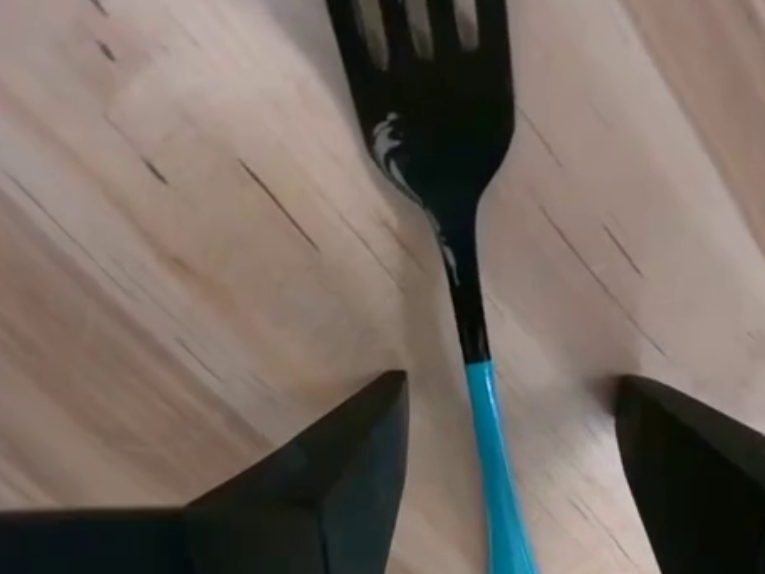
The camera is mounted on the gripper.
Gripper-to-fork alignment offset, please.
1.4 centimeters to the left and 5.5 centimeters up to line up with the fork.
